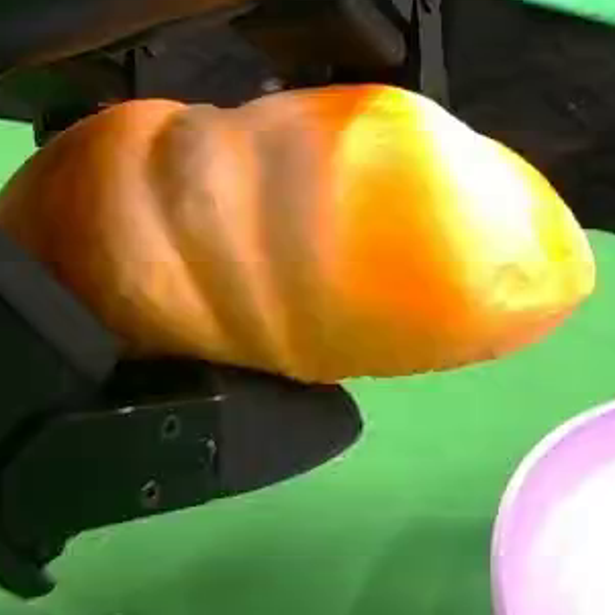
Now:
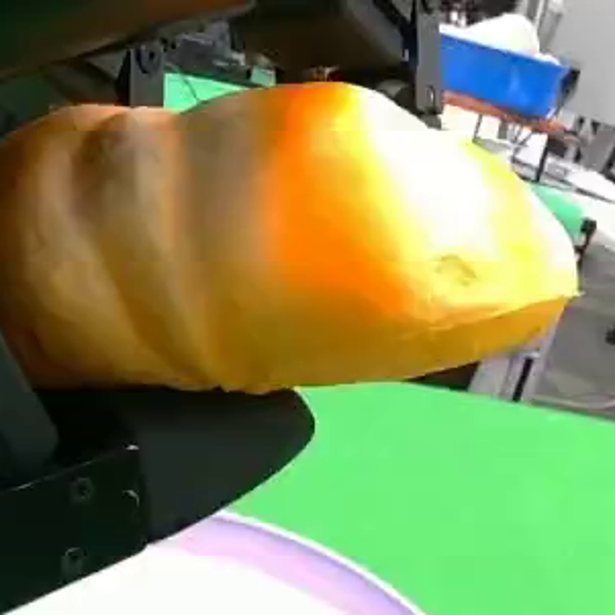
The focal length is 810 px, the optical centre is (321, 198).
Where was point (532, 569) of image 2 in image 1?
out of view
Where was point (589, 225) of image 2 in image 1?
out of view
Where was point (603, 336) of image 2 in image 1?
out of view
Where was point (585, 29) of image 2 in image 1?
out of view
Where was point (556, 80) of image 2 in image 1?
out of view
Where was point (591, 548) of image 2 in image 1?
out of view
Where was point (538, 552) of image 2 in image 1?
out of view
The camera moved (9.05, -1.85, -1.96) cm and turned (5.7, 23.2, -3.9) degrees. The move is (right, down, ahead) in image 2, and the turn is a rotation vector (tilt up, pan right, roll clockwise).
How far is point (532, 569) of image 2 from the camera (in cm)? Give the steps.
In image 1: out of view, so can't triangulate
Estimated depth ≈ 35.8 cm
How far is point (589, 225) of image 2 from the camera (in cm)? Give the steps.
In image 1: out of view, so can't triangulate
Estimated depth ≈ 100.0 cm
